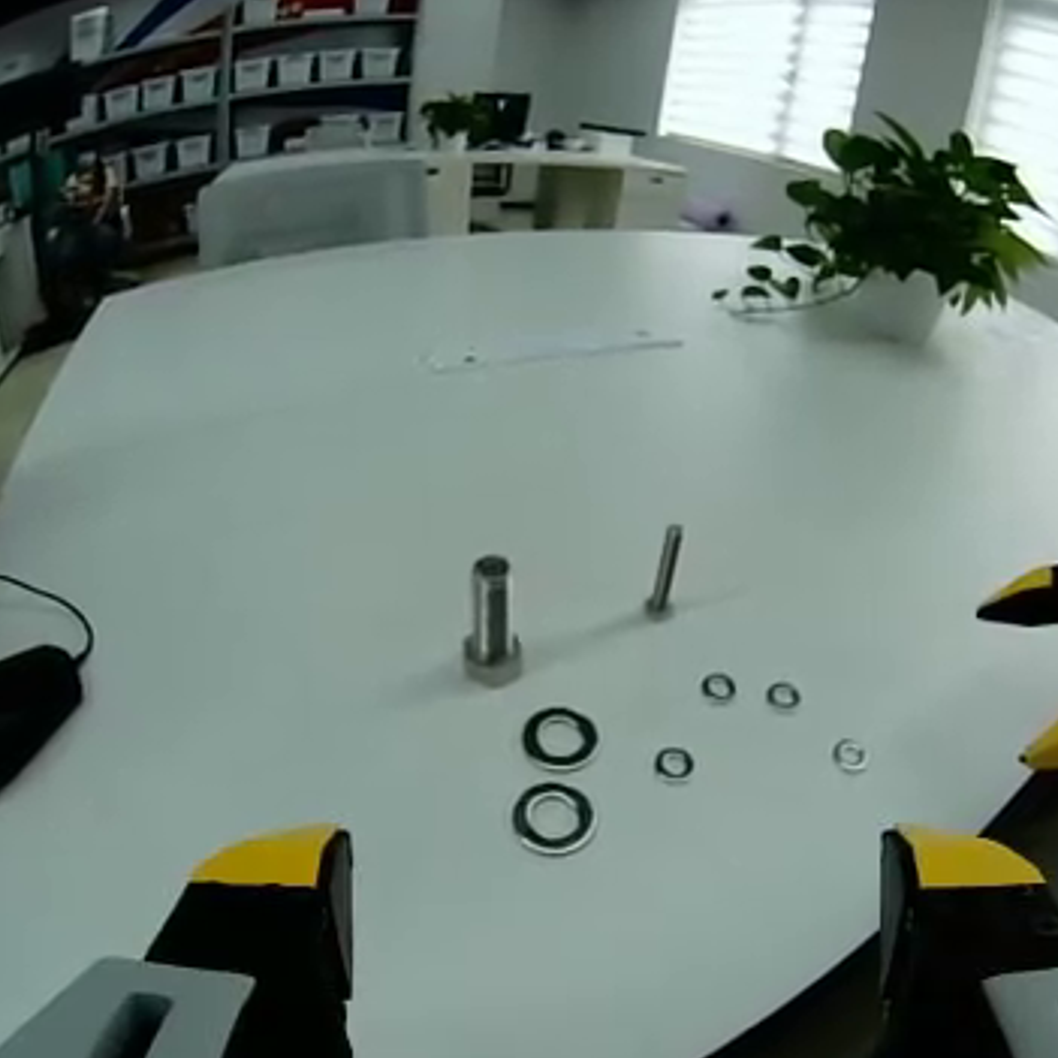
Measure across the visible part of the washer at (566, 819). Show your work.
Real size: about 3.7 cm
Edge pixels: (513, 819), (595, 819)
Size in the image = 595 - 513 = 82 px
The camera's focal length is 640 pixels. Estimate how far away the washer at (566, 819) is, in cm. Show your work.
Distance from the camera = focal length * real size / size in the image = 640 * 3.7 / 82 = 28.9 cm
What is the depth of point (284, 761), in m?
0.271
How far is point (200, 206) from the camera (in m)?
0.841
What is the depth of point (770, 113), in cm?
297.6
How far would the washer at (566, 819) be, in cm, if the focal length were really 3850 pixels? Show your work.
Distance from the camera = focal length * real size / size in the image = 3850 * 3.7 / 82 = 173.7 cm
